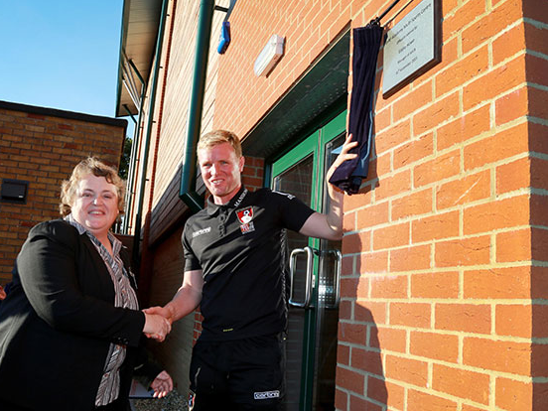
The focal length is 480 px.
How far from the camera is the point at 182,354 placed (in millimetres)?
6395

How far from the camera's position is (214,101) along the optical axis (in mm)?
5112

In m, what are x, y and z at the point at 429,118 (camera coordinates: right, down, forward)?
(0.54, -0.30, 1.70)

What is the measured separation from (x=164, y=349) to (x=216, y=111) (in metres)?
4.94

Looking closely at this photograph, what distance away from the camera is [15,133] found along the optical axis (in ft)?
27.4

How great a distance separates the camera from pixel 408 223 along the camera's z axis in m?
1.74

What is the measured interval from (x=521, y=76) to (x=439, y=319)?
2.47 ft

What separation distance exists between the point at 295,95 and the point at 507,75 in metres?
1.81

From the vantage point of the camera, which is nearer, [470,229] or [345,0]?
[470,229]

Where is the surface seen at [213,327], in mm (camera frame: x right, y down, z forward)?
(-306, 619, 2448)

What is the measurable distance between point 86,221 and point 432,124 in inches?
65.6

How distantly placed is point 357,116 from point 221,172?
894 mm

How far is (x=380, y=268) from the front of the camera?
1.86m

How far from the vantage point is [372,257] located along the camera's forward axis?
1.92m

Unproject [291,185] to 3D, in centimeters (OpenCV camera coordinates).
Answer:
(13, -16, 376)

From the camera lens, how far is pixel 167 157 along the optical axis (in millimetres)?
8798

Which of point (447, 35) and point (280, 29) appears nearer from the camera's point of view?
point (447, 35)

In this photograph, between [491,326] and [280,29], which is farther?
[280,29]

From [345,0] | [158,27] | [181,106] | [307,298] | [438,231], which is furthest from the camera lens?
[158,27]

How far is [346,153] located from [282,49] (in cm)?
140

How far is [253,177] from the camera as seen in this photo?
165 inches

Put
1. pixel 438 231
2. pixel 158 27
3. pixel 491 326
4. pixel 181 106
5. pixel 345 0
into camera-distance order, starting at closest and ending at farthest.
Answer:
pixel 491 326 < pixel 438 231 < pixel 345 0 < pixel 181 106 < pixel 158 27

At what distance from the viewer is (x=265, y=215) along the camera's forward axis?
2.51 m
